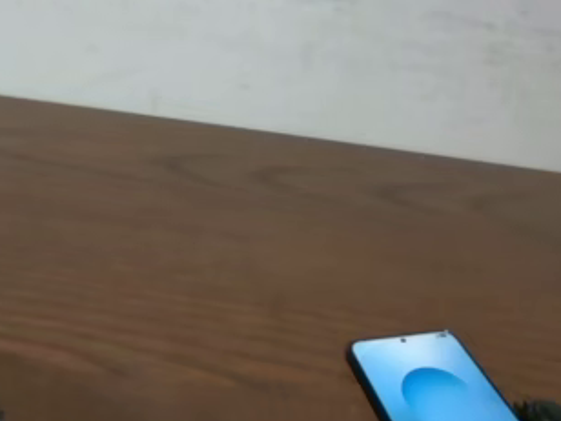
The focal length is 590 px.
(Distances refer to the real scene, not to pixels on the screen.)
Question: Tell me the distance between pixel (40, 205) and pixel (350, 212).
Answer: 0.248m.

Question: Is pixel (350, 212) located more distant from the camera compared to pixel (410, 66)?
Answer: No.

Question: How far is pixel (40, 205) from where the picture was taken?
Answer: 0.428m.

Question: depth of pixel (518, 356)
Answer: 0.380m.

